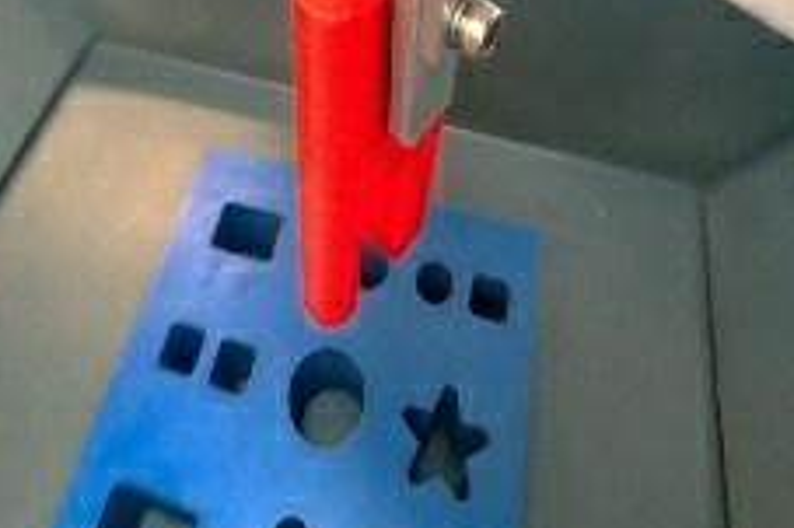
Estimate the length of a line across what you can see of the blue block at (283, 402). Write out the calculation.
Real span ~ 23.2 cm
Edge pixels: (109, 392), (524, 418)
Span in pixels = sqrt((524 - 109)**2 + (418 - 392)**2) = 416 px
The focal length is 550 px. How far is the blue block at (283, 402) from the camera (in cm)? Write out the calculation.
Depth = focal length * real span / span in pixels = 550 * 23.2 / 416 = 30.7 cm
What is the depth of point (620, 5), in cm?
36.7
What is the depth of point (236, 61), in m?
0.482
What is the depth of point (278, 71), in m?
0.474
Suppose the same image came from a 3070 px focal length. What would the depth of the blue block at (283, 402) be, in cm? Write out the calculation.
Depth = focal length * real span / span in pixels = 3070 * 23.2 / 416 = 171.2 cm
